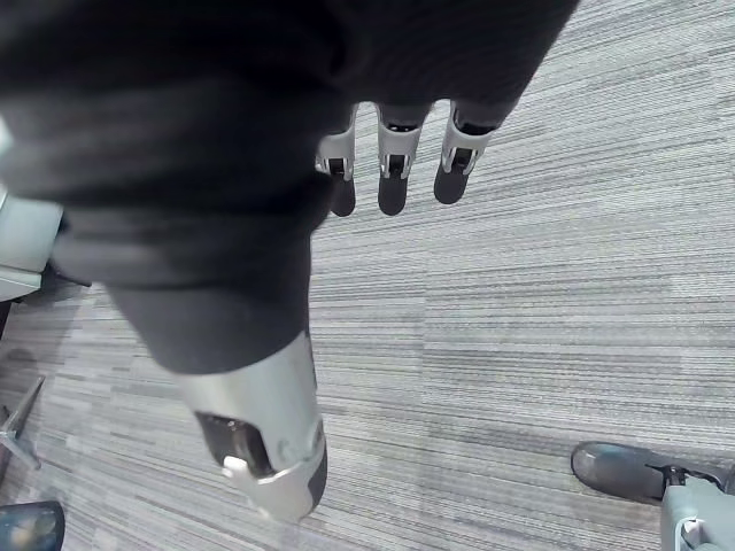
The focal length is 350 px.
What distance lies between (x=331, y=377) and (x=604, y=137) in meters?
0.669

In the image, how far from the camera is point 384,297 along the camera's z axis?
2.358 ft

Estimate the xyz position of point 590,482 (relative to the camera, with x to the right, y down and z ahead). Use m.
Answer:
(0.315, 0.263, 0.463)

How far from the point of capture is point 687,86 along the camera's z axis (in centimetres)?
54.3

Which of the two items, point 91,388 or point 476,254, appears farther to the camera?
point 91,388

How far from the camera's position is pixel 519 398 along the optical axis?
0.545 m

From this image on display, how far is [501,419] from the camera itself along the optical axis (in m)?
0.549

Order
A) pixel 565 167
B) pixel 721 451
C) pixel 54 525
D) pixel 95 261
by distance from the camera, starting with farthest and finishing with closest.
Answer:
pixel 54 525 → pixel 565 167 → pixel 721 451 → pixel 95 261

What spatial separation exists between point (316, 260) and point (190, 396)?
0.815 m

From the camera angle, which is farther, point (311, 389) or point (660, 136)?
point (660, 136)

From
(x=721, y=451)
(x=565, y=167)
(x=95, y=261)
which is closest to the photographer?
(x=95, y=261)

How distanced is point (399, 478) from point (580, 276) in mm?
453

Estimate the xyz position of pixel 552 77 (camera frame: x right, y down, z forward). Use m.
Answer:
(0.377, -0.406, 0.663)

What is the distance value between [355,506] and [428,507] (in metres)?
0.140

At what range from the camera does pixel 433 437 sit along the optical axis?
1.941 ft

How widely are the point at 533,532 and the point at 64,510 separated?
1.565 meters

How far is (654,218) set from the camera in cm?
52.1

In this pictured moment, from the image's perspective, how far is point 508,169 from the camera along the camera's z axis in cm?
65.3

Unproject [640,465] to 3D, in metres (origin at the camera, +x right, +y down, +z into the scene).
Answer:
(0.360, 0.226, 0.434)

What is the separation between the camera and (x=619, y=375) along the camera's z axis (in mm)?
496

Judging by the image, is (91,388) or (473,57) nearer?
(473,57)

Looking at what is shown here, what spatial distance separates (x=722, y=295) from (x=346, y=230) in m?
0.665

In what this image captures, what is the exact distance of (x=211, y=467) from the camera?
0.844 m
